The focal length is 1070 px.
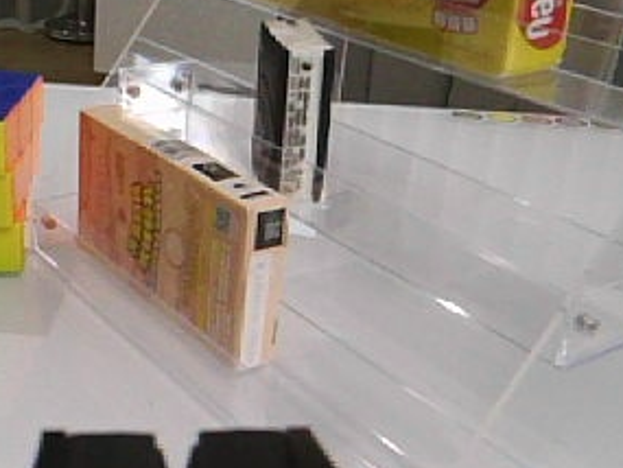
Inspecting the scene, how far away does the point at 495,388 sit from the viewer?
52.5 centimetres

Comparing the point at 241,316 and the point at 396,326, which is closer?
the point at 241,316

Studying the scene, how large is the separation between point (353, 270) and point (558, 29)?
20.0 cm

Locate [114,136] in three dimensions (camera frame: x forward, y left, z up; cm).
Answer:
(54.0, 10.0, 5.0)

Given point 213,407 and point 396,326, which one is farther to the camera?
point 396,326

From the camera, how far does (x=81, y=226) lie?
59.0 centimetres

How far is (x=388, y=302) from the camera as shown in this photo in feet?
1.94

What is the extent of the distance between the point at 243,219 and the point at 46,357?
120 millimetres

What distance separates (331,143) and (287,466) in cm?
43.9

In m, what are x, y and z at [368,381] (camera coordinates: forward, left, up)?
(0.517, -0.026, -0.069)

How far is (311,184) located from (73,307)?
0.14 m

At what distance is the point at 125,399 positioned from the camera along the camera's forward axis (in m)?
0.48

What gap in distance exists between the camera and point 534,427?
0.50m

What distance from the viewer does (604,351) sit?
0.41m

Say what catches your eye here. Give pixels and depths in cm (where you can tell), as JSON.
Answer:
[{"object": "orange box", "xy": [175, 235], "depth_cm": 51.2}, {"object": "clear shelf", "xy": [514, 221]}]

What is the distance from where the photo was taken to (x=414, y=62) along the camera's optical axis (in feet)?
1.72

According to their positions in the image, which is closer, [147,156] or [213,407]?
[213,407]

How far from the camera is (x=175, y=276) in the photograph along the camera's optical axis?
0.52m
